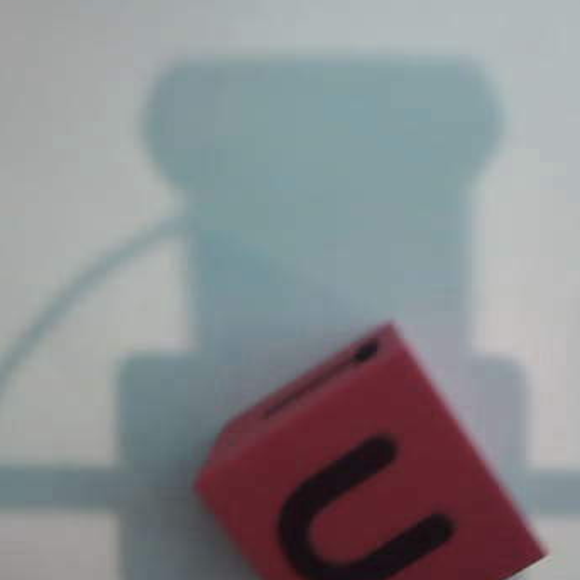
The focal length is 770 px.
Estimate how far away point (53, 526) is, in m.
0.208
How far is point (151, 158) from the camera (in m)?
0.196
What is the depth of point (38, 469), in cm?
20.6
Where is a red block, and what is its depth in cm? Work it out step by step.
Pixel: (347, 484)
Endpoints: (259, 573), (464, 436)
Size in pixels = sqrt((464 - 259)^2 + (573 - 436)^2) = 247 px
Actual size: about 4.9 cm
Depth = focal length * actual size / size in pixels = 770 * 4.9 / 247 = 15.3 cm
